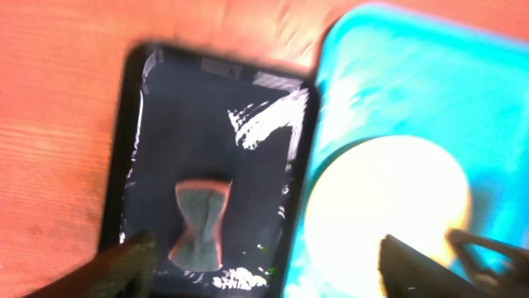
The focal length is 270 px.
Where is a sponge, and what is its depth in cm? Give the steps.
Pixel: (202, 194)
Edges: (194, 271), (203, 179)
Span in pixels = √((203 - 194)² + (271 - 179)²) = 92 px
True span ≈ 9.8 cm
Depth = focal length · true span / span in pixels = 270 · 9.8 / 92 = 28.8 cm
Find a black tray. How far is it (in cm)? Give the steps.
Pixel: (190, 90)
Edges: (111, 160), (298, 198)
Span in pixels = √((298 - 111)² + (198 - 160)²) = 191 px
True span ≈ 20.4 cm
Depth = focal length · true span / span in pixels = 270 · 20.4 / 191 = 28.8 cm
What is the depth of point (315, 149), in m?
0.306
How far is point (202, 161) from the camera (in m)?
0.291
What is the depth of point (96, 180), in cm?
28.3
